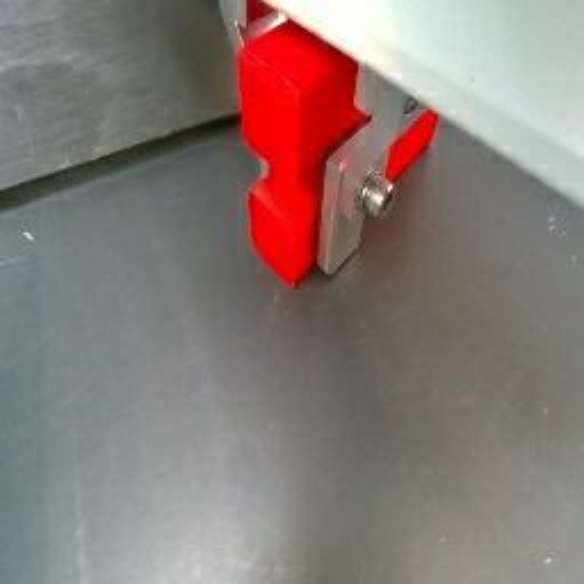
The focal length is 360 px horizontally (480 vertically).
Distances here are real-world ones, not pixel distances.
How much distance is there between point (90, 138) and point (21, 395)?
0.311ft

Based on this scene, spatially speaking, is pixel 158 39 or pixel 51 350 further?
pixel 158 39

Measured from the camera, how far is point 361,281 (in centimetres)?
14.1

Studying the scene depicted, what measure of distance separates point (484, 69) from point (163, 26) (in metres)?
0.160

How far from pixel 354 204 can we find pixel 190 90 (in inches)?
4.28

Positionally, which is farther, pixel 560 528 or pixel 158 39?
pixel 158 39

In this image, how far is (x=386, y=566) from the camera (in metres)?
0.095

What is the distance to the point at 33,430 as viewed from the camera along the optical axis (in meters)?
0.117

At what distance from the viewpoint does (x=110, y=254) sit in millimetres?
153

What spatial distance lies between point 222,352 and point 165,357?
0.021 meters

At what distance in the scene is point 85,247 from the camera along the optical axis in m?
0.155

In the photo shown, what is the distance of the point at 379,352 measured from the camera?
0.126 meters

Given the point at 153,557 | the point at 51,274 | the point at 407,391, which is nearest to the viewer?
the point at 153,557

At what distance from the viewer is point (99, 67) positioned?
167 millimetres

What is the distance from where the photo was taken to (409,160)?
6.73 inches

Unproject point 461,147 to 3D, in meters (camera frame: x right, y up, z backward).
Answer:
(0.090, 0.056, -0.180)

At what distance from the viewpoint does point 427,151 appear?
0.179 m

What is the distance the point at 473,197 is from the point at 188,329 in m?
0.133

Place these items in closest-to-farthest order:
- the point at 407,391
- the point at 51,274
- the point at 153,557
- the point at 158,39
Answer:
the point at 153,557 < the point at 407,391 < the point at 51,274 < the point at 158,39

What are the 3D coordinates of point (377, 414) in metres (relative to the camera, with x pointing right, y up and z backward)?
(0.030, -0.029, -0.116)

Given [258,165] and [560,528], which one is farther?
[258,165]

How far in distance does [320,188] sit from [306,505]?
0.077 m

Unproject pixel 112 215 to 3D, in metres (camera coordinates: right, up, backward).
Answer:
(-0.080, 0.027, -0.165)
